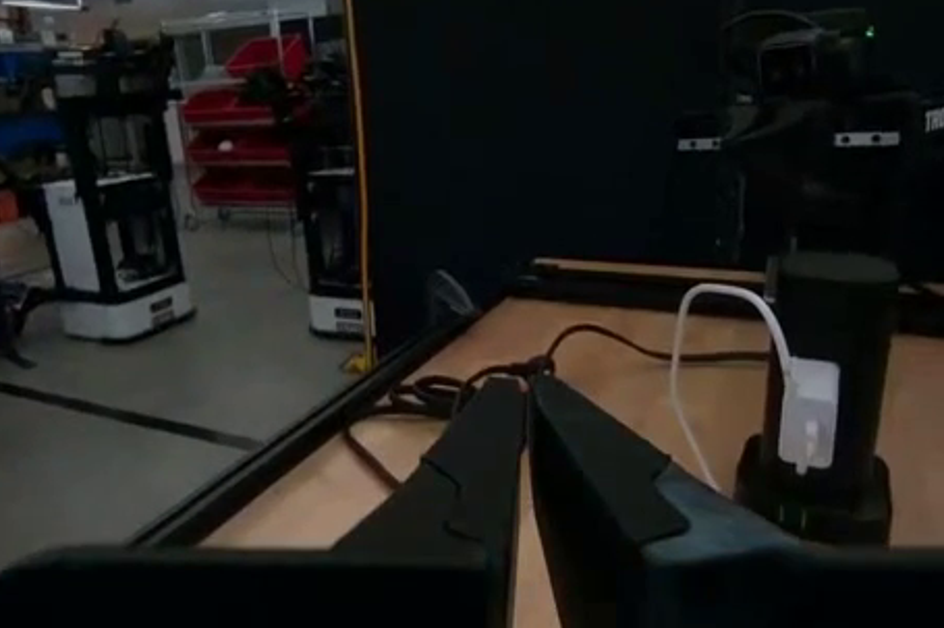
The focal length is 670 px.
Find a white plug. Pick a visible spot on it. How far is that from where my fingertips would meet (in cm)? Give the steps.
Where the fingertips would meet: at (517, 403), depth ≈ 11.0 cm
White plug: at (808, 427), depth ≈ 33.8 cm
Ahead = object depth − fingertip depth = 33.8 − 11.0 = 22.8 cm
Right of the fingertips ≈ 16.8 cm
Down from the fingertips ≈ 5.3 cm
Total distance = √(ahead² + right² + down²) = √(22.8² + 16.8² + 5.3²) = 28.8 cm
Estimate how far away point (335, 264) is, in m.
3.00
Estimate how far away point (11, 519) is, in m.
1.85
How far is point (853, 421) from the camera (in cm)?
33.5
